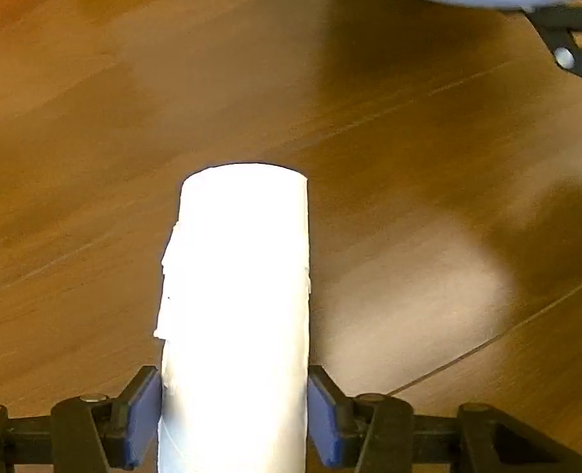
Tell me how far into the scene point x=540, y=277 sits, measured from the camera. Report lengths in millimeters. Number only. 206
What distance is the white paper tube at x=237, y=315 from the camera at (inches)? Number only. 5.1
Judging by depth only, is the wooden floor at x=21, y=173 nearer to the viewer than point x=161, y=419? no
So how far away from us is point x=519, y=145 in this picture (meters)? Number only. 0.237
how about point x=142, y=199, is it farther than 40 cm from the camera no
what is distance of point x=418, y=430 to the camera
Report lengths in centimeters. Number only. 9.1
